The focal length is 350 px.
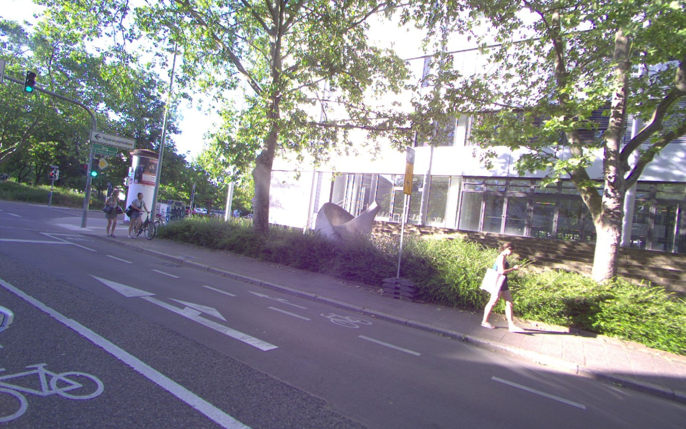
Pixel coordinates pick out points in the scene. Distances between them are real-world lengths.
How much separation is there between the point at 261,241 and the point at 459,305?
22.3 ft

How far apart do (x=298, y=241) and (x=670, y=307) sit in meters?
8.69

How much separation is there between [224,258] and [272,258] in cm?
162

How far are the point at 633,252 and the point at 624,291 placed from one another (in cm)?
846

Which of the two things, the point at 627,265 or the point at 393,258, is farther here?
the point at 627,265

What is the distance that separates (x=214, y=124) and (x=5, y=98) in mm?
22651

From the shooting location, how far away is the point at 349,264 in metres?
9.63

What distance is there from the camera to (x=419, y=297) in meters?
8.53

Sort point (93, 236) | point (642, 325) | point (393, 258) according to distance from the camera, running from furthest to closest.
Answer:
point (93, 236) → point (393, 258) → point (642, 325)

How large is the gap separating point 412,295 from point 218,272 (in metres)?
5.16

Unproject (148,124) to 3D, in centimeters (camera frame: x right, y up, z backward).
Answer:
(-2207, 1074, -3958)

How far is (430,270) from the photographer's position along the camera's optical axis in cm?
865

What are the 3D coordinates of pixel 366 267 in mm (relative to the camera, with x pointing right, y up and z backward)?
(571, -1126, -9417)

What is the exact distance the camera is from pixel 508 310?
6.66 m

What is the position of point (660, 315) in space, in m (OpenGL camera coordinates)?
(5.73, -1.60, -6.40)

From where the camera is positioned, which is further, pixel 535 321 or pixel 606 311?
pixel 535 321

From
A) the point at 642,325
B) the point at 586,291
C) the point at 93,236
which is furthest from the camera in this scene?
the point at 93,236

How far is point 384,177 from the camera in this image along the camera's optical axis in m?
29.1

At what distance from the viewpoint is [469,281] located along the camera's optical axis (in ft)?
26.1

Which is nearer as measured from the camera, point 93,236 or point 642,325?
point 642,325

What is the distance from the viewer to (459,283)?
8055 mm

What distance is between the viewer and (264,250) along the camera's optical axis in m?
11.5

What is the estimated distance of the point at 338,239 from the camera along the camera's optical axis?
10724 mm
